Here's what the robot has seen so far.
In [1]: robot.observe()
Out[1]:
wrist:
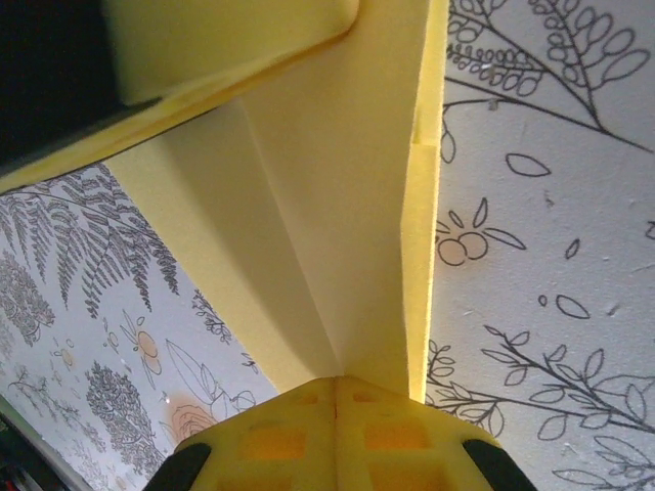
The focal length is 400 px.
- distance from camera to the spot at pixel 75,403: 207 mm
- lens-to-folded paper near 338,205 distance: 75 mm
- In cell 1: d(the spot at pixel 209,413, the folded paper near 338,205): 98 mm
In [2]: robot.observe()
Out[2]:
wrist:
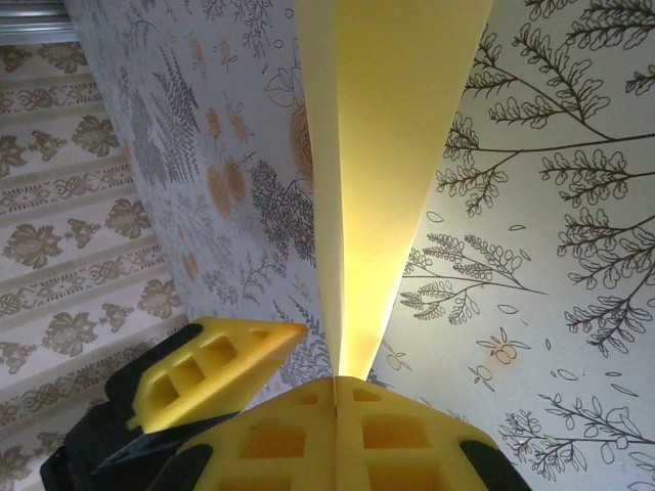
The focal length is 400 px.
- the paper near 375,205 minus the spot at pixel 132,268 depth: -536 mm
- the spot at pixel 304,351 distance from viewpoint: 270 mm
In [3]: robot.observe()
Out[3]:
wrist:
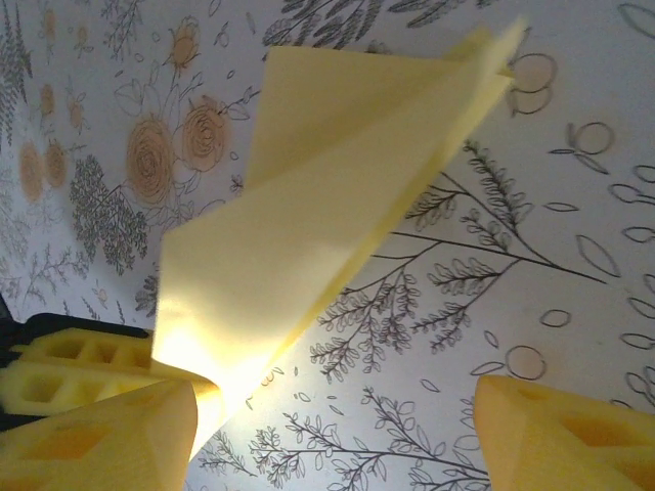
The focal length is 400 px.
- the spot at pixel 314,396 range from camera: 142 mm
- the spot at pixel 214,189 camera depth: 161 mm
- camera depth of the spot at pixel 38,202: 269 mm
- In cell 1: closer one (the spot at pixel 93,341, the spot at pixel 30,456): the spot at pixel 93,341
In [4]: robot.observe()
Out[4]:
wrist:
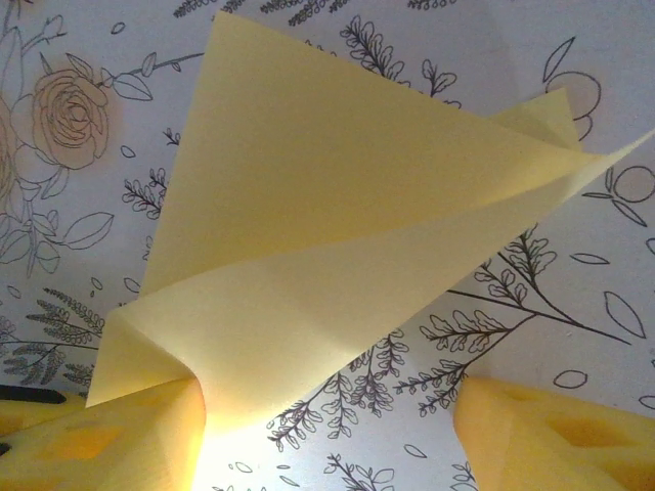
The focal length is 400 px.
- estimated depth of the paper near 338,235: 89 mm
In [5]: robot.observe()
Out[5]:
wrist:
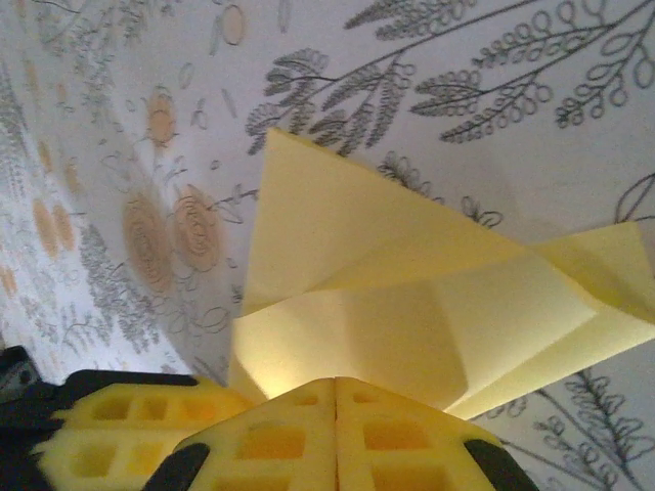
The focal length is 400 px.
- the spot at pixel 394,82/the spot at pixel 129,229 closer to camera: the spot at pixel 394,82
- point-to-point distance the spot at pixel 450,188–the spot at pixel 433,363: 33 mm
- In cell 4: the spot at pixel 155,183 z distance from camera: 104 mm
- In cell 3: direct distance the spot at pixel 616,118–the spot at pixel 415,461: 106 mm
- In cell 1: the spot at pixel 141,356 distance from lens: 149 mm
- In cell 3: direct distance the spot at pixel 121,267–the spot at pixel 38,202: 112 mm
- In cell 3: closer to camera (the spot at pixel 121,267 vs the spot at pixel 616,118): the spot at pixel 616,118
